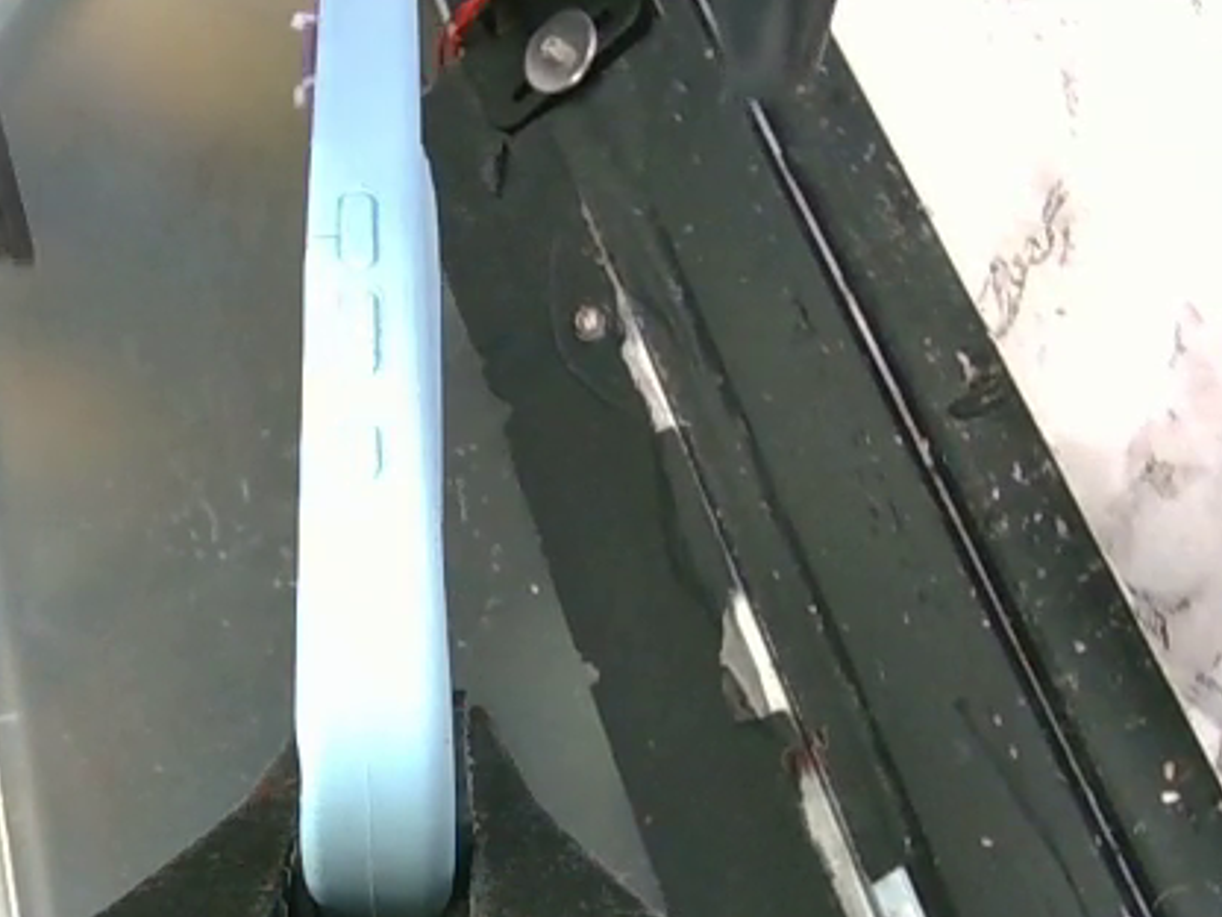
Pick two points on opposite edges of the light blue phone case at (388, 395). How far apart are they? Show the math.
True span ≈ 1.2 cm
Edge pixels: (305, 398), (440, 394)
Apparent span = √((440 - 305)² + (398 - 394)²) = 135 px
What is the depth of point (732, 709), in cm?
34.4
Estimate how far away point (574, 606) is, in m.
0.386
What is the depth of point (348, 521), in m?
0.096
